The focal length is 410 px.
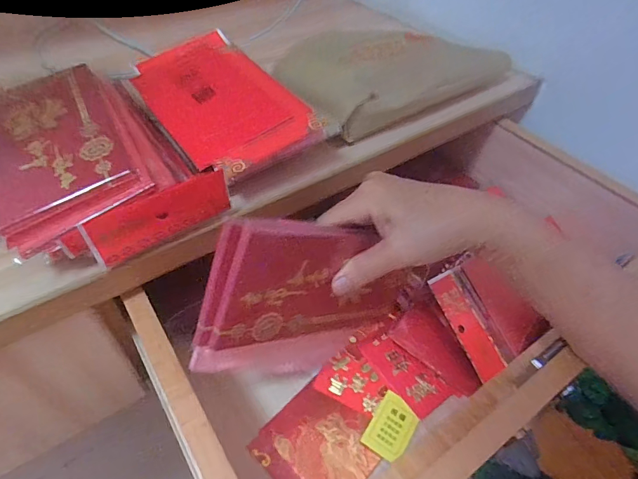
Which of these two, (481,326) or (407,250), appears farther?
(481,326)

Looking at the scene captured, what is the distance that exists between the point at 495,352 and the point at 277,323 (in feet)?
0.701

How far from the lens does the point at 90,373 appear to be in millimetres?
341

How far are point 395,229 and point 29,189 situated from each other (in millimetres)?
240

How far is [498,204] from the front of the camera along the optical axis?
26.2 cm

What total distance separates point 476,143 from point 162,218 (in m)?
0.403

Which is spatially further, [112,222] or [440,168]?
[440,168]

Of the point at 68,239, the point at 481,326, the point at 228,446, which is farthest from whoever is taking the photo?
the point at 481,326

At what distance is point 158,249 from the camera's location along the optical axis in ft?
0.987

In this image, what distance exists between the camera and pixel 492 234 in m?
0.265

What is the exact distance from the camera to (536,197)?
0.488m

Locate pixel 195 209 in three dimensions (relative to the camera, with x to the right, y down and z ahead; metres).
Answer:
(-0.090, -0.022, 0.295)

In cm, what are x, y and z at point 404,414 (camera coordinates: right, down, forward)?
(7.6, 15.7, 37.0)

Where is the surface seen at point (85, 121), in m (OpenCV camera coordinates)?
(-0.175, -0.088, 0.301)

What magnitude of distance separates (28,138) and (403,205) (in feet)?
0.904

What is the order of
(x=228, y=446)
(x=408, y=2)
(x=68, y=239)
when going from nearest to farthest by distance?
(x=68, y=239) → (x=228, y=446) → (x=408, y=2)

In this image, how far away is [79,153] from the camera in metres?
0.279

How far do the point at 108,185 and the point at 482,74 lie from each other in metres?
0.389

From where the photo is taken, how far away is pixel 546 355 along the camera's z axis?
288 millimetres

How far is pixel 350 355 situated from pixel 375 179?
0.641 ft

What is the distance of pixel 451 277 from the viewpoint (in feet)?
1.271

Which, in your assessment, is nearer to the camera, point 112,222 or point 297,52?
point 112,222

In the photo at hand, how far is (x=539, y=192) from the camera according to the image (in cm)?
48.1
